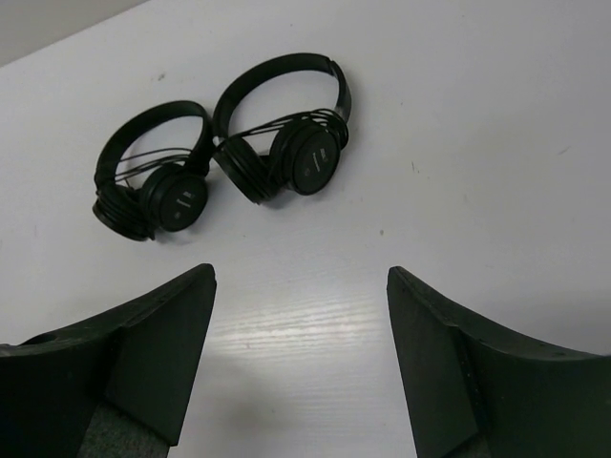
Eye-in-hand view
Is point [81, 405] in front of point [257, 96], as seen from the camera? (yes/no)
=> Yes.
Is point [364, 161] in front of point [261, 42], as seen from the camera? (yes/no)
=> Yes.
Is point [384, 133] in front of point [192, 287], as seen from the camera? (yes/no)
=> No.
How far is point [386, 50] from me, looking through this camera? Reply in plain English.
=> Judging by eye, point [386, 50] is 392 mm from the camera.
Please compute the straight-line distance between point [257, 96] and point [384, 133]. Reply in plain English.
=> Point [384, 133] lies at a distance from point [257, 96] of about 159 mm.
